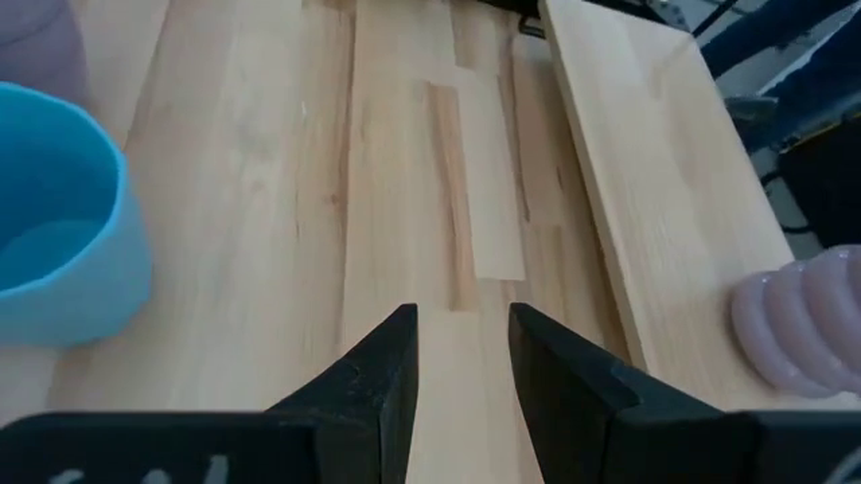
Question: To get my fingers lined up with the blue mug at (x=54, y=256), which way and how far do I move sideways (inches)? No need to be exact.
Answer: left by 8

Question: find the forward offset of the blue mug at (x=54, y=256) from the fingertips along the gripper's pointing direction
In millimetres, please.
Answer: 114

